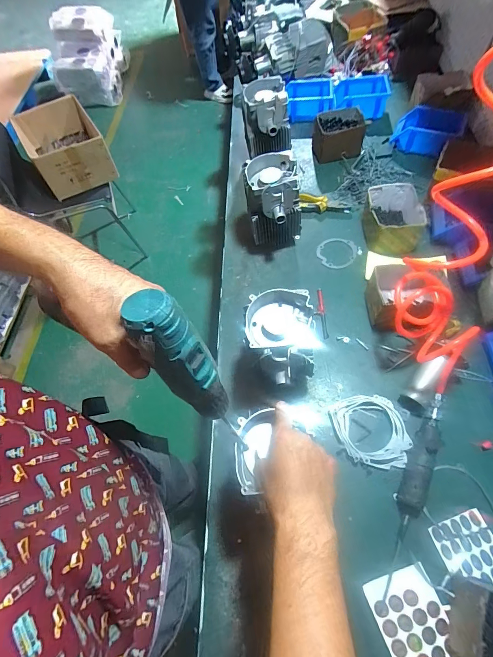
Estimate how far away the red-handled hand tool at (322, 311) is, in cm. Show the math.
Edges: (318, 289), (325, 339)
Real size parallel to the image plane ~ 12.3 cm
Apparent size = sqrt((325 - 318)**2 + (339 - 289)**2) = 50 px
Focal length ~ 320 px
Distance = focal length * real size / apparent size = 320 * 12.3 / 50 = 78.7 cm
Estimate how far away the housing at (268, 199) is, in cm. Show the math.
Edges: (268, 152), (280, 248)
Real size parallel to the image plane ~ 23.5 cm
Apparent size = sqrt((280 - 268)**2 + (248 - 152)**2) = 97 px
Distance = focal length * real size / apparent size = 320 * 23.5 / 97 = 77.5 cm
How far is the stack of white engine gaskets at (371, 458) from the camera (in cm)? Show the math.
Edges: (334, 432), (407, 432)
Real size parallel to the image plane ~ 14.3 cm
Apparent size = 407 - 334 = 73 px
Distance = focal length * real size / apparent size = 320 * 14.3 / 73 = 62.7 cm
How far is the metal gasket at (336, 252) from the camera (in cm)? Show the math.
Edges: (315, 253), (357, 253)
Real size parallel to the image plane ~ 11.0 cm
Apparent size = 357 - 315 = 42 px
Distance = focal length * real size / apparent size = 320 * 11.0 / 42 = 83.8 cm
